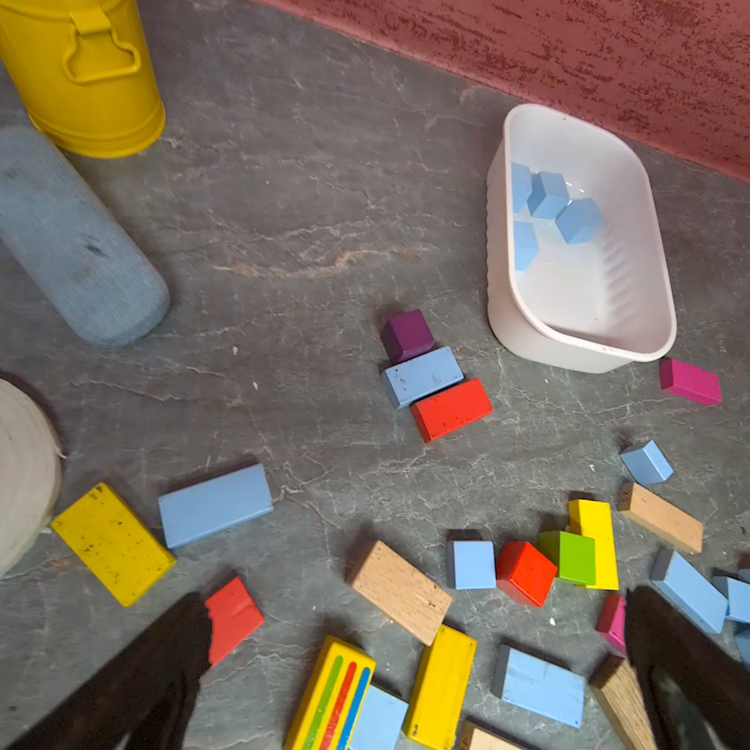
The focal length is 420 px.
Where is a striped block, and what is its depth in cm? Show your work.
Position in the image: (329, 712)
Opposite edges: (306, 692), (359, 713)
Span in pixels = sqrt((359 - 306)^2 + (713 - 692)^2) = 57 px
Real span ≈ 3.1 cm
Distance from the camera = focal length * real span / span in pixels = 420 * 3.1 / 57 = 22.8 cm
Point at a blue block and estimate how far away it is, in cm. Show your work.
Position in the image: (212, 506)
Opposite edges: (206, 481), (222, 529)
Span in pixels = sqrt((222 - 206)^2 + (529 - 481)^2) = 51 px
Real span ≈ 2.9 cm
Distance from the camera = focal length * real span / span in pixels = 420 * 2.9 / 51 = 23.9 cm
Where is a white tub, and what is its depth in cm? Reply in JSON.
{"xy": [582, 314], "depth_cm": 42.5}
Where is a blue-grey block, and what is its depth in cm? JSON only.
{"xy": [679, 582], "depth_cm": 34.0}
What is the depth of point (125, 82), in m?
0.290
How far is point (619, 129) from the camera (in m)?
0.581
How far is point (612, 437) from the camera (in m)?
0.386
